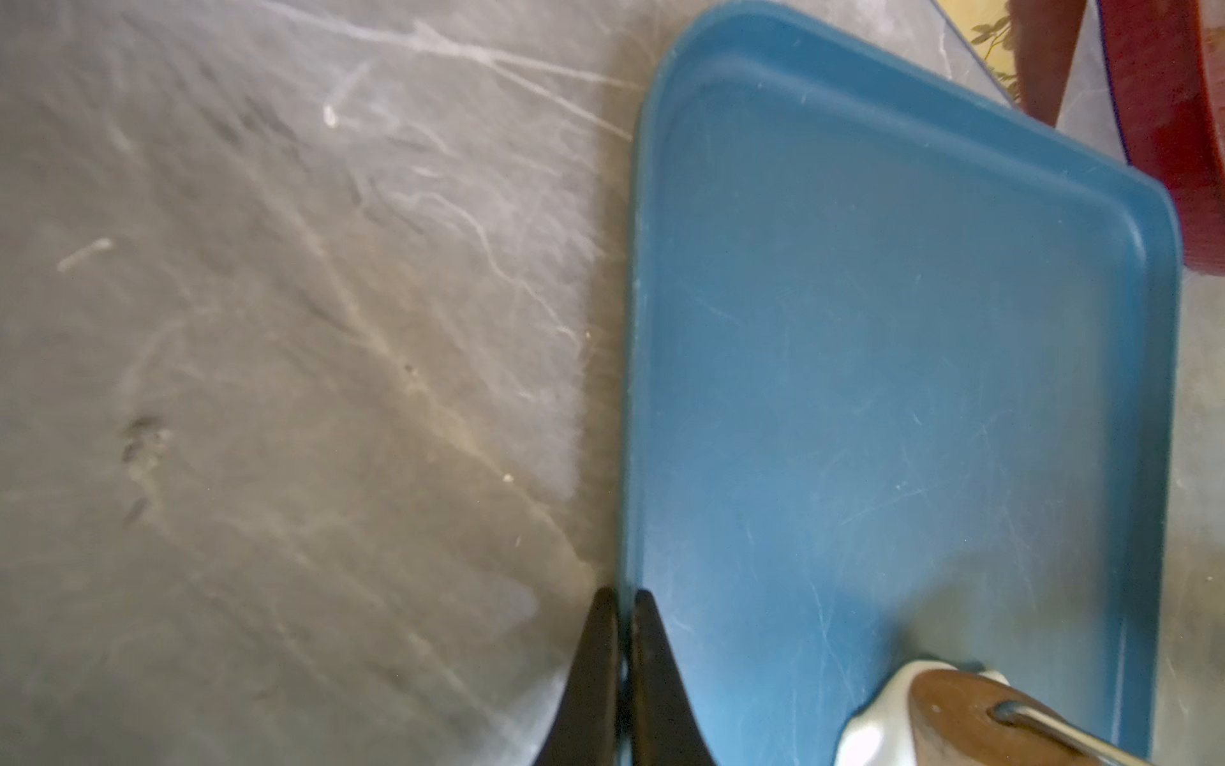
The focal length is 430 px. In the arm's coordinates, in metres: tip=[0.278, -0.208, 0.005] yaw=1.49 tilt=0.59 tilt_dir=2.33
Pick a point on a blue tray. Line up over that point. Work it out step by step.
Blue tray: pixel (903, 280)
Where the gripper would land: (614, 609)
Gap right in the image ≈ 0.095 m
Gap up in the image ≈ 0.074 m
Image right, in the arm's axes = (cos(yaw), sin(yaw)) = (cos(1.49), sin(1.49)) = (0.081, 0.997)
Image up, in the arm's axes = (-sin(yaw), cos(yaw)) = (-0.997, 0.081)
Move = gap right × image right + gap up × image up = 0.095 × (0.081, 0.997) + 0.074 × (-0.997, 0.081) = (-0.066, 0.101) m
Target = tip + move = (0.278, -0.208) + (-0.066, 0.101) = (0.212, -0.107) m
Length of the move = √((-0.066)² + 0.101²) = 0.121 m
Lined up before the move (within 0.02 m)? 0.121 ≥ 0.02, so no
